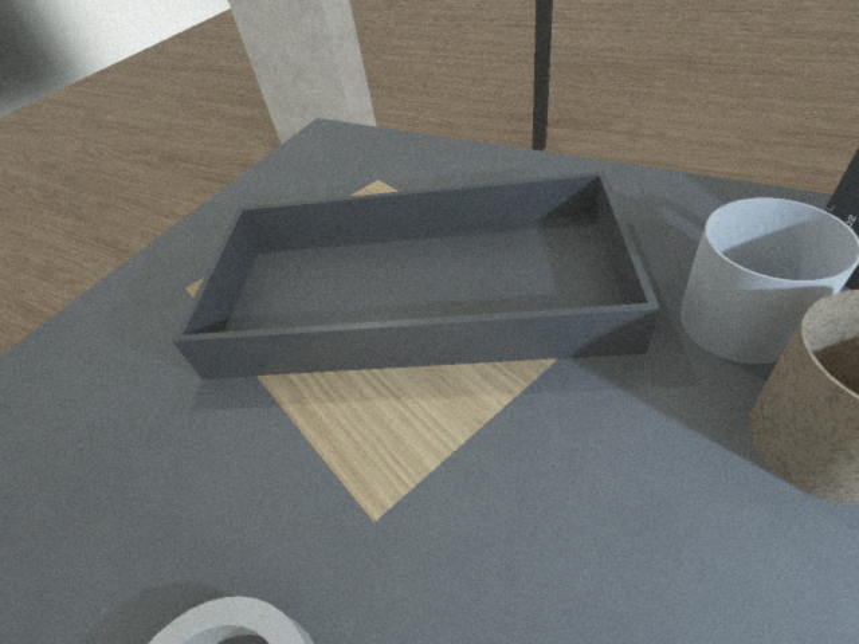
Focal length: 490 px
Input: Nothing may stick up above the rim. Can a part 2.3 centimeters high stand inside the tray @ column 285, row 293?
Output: Yes.
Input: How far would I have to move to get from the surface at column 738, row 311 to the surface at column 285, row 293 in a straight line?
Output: 35.6 centimeters.
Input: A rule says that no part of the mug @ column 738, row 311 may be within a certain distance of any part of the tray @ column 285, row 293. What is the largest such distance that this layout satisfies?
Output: 3.1 centimeters.
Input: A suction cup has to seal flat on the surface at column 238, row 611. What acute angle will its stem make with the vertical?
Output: 0 degrees.
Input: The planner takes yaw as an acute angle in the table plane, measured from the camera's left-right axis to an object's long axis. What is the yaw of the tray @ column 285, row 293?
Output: 2 degrees.
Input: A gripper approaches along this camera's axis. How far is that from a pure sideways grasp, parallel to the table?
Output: 47 degrees.
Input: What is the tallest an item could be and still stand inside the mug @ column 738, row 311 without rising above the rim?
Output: 7.7 centimeters.
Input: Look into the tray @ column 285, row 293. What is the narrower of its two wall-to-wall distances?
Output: 15.9 centimeters.
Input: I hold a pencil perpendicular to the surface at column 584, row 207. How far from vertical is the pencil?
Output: 90 degrees.
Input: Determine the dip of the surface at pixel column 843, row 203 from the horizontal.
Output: 90 degrees.
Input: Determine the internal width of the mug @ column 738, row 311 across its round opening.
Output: 8.1 centimeters.
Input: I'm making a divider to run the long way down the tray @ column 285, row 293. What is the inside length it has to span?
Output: 33.4 centimeters.
